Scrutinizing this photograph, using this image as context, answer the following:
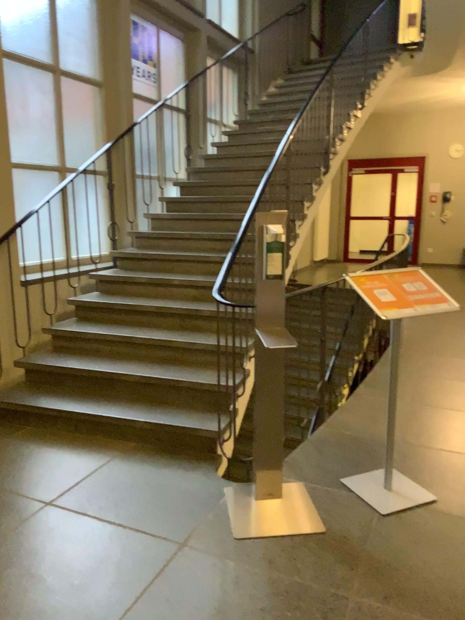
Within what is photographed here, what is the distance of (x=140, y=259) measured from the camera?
457cm

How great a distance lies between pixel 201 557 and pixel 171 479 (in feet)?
2.04

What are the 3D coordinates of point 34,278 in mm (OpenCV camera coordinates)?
(-1480, -185, 3822)

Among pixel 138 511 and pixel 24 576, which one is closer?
pixel 24 576

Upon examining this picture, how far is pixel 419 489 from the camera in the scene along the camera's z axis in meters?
2.50

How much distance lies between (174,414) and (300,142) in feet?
9.32

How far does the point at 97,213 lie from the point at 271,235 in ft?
8.69

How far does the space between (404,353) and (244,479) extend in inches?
99.4

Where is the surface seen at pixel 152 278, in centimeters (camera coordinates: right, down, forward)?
(-66, -21, 429)

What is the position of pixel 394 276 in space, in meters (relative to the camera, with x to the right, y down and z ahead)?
(0.81, -0.13, 2.54)

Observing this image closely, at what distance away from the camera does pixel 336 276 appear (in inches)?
134

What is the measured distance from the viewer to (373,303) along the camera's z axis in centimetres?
219

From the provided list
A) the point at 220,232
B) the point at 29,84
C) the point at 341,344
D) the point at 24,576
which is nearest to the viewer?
the point at 24,576

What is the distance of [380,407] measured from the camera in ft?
11.7

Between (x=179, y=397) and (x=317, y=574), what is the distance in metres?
1.49

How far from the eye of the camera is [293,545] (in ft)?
6.88

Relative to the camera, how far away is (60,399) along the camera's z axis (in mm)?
3271

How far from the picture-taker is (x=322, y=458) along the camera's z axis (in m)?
2.82

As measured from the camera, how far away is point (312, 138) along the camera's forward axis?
4.68m

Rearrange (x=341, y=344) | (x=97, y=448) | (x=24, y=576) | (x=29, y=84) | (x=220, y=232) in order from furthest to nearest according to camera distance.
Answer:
(x=220, y=232)
(x=29, y=84)
(x=341, y=344)
(x=97, y=448)
(x=24, y=576)

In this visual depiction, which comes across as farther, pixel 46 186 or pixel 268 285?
pixel 46 186

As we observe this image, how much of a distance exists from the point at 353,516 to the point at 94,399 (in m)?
1.75

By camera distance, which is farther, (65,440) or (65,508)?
(65,440)
